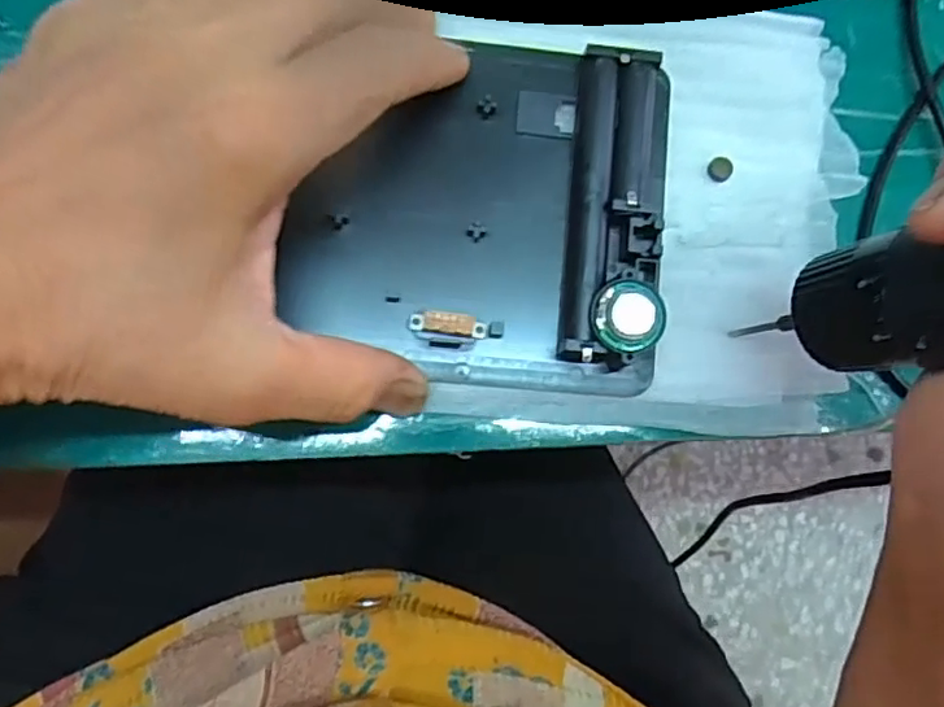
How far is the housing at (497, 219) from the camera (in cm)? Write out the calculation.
Edges: (283, 221), (665, 221)
True size ≈ 12.0 cm
Size in the image = 665 - 283 = 382 px
Focal length ≈ 730 px
Depth = focal length × true size / size in the image = 730 × 12.0 / 382 = 22.9 cm
